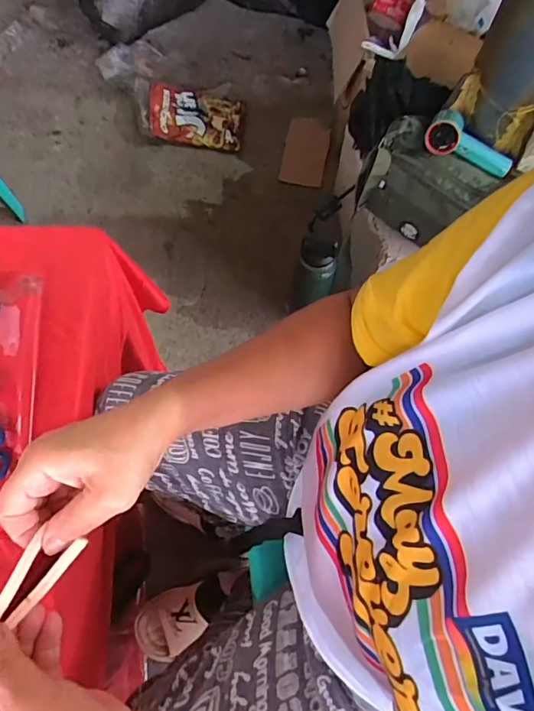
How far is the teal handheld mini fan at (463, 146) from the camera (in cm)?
86.4
